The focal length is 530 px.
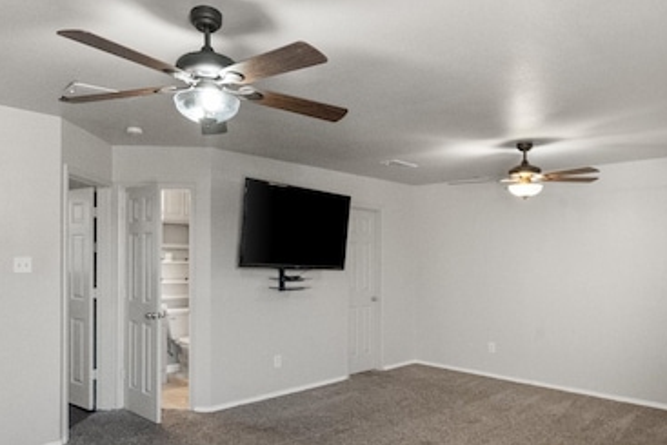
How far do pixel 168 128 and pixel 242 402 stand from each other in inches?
103

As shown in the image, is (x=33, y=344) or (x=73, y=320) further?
(x=73, y=320)

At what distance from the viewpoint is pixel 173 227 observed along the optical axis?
6.67 meters

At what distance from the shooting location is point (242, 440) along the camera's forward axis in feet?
12.8

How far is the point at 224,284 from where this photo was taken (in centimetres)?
486

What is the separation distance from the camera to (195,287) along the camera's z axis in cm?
474

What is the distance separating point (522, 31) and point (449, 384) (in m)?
4.35

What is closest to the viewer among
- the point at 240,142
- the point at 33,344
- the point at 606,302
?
the point at 33,344

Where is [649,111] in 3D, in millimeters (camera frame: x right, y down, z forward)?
(2094, -718, 3663)

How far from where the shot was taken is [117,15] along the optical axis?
7.40ft

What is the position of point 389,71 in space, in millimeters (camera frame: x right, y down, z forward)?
(297, -802, 2938)

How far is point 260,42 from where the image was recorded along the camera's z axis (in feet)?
8.30

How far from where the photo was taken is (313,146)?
474 cm

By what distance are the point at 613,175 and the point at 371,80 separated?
142 inches

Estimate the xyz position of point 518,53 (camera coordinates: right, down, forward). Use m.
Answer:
(0.90, -0.82, 2.71)

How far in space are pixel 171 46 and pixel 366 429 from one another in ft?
10.6

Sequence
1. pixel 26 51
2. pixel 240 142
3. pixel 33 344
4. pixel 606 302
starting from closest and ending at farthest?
pixel 26 51, pixel 33 344, pixel 240 142, pixel 606 302

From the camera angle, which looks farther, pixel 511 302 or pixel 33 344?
pixel 511 302

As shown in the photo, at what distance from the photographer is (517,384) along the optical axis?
5906 millimetres

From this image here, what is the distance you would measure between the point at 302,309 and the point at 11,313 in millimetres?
2798

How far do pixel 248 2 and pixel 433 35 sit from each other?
86 cm

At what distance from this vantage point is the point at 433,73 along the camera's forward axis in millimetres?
2970
